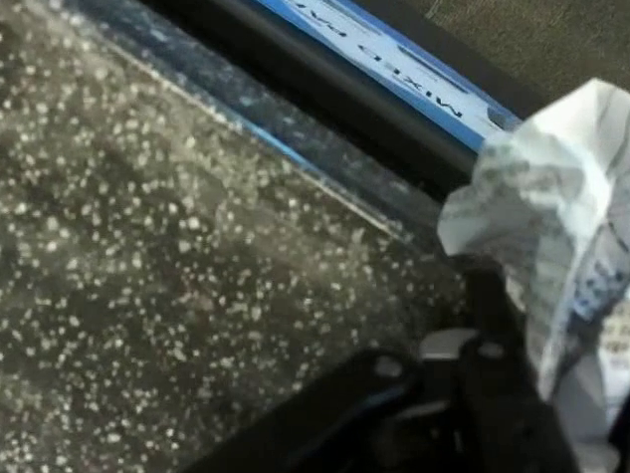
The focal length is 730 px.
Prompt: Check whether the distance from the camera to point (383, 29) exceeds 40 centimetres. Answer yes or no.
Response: yes

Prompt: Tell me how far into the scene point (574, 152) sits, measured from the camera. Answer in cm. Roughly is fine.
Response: approximately 14 centimetres

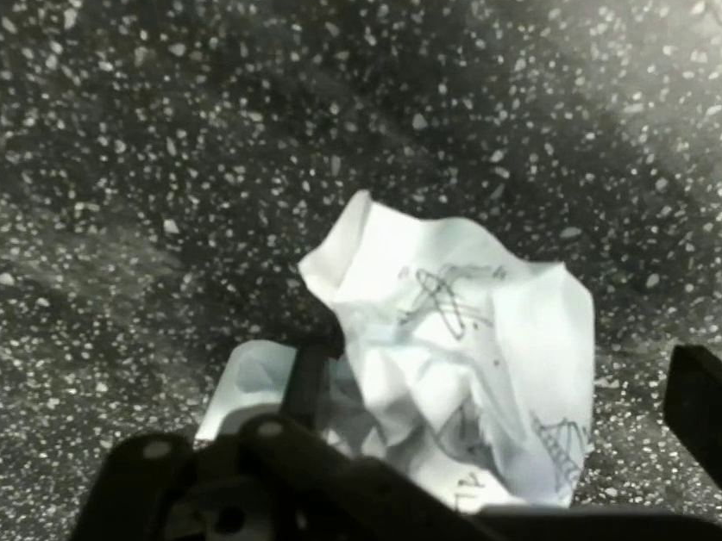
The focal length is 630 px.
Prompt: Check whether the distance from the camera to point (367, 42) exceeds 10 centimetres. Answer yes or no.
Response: yes

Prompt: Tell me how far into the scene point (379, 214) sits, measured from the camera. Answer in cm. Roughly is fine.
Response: approximately 15 centimetres

